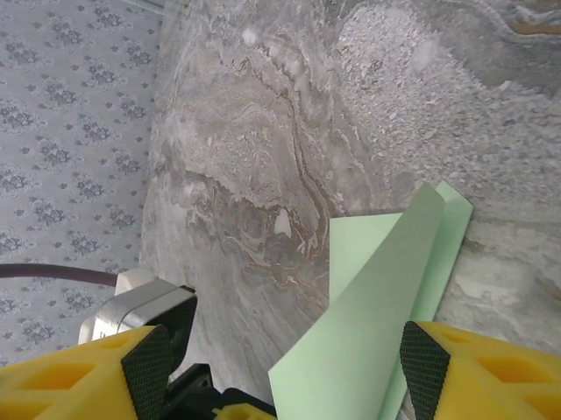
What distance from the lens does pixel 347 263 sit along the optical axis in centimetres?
17.1

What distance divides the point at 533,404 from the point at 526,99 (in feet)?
0.301

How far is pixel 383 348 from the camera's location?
0.414 feet

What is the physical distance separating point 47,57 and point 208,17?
41.9cm

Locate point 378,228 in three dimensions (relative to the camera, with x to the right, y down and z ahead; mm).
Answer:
(44, 8, 155)

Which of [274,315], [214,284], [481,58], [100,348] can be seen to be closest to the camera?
[100,348]

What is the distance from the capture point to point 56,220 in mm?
656

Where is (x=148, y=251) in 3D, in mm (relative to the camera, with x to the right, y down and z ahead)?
(-234, 72, 600)

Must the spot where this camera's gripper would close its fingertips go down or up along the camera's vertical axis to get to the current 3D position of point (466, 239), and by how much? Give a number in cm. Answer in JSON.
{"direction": "up", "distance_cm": 2.5}

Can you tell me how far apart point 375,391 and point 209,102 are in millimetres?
334

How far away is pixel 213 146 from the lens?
1.169ft

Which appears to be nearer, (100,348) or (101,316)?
(100,348)

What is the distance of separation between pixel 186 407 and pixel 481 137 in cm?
17.5

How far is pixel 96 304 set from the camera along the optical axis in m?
0.701

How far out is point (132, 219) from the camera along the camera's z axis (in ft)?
2.384

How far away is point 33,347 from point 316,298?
711 mm

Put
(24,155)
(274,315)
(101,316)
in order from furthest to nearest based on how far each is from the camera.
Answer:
(24,155), (274,315), (101,316)

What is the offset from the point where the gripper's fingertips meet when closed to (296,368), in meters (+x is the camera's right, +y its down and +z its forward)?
(0.005, 0.024, 0.035)

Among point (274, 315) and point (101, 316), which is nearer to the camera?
point (101, 316)

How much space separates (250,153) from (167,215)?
0.271 meters

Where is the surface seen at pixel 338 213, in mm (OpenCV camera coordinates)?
(30, 1, 180)

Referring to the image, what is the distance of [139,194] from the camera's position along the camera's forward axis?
0.731m

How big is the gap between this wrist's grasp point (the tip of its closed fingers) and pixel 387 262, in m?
0.051

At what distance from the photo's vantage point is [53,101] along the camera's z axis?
64.4 centimetres

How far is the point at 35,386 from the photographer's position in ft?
0.212

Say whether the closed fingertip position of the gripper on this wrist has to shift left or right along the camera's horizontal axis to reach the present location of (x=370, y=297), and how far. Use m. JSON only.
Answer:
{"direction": "right", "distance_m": 0.031}

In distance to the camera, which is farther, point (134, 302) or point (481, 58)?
point (134, 302)
